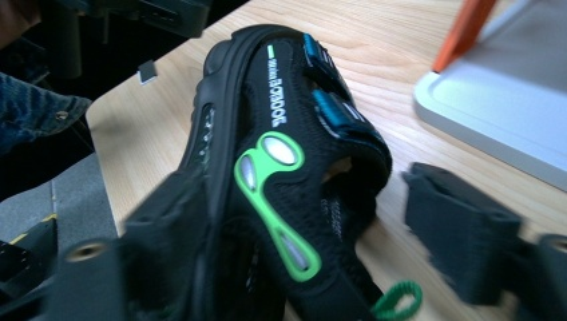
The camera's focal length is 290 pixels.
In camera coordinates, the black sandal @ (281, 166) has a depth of 0.090 metres.
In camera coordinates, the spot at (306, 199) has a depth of 0.084 metres.
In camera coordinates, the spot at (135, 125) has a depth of 0.296 metres.
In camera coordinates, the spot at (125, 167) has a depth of 0.258 metres.
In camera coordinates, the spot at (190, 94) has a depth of 0.299 metres.
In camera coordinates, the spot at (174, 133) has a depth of 0.267 metres.
